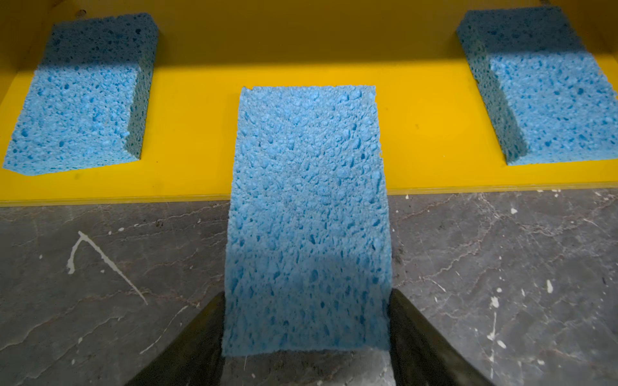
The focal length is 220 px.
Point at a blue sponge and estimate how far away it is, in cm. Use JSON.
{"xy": [310, 276], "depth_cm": 9.2}
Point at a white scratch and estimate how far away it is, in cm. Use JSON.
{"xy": [84, 237], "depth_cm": 14.5}
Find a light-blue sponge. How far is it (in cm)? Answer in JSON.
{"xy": [80, 125], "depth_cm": 14.2}
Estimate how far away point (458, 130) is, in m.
0.155
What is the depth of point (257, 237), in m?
0.097
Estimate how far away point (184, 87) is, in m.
0.168
